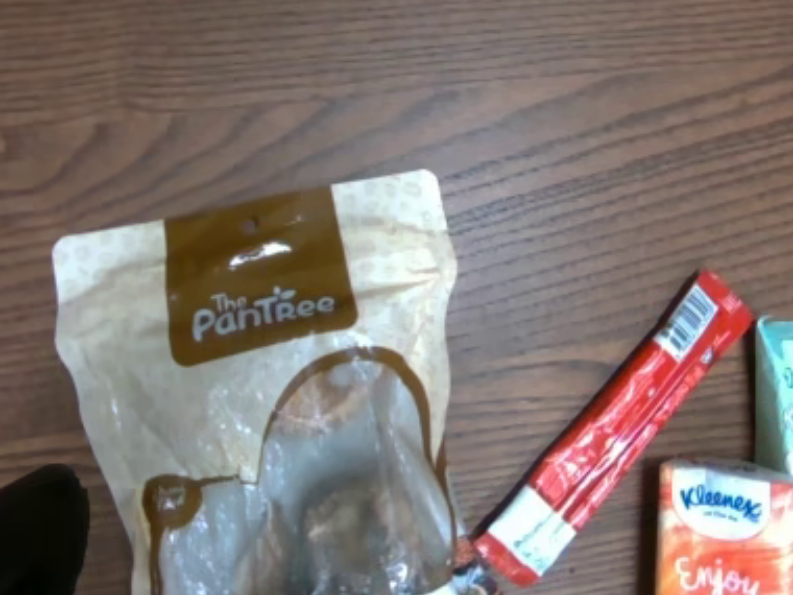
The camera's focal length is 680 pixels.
Operator: Which side of the orange Kleenex pack would I tap, left or right as seen in the image, to move it farther from the brown snack pouch?
Robot: left
Operator: Suppose the orange Kleenex pack is dragged straight away from the brown snack pouch. Which way does it move in the camera's view, right or left?
Robot: right
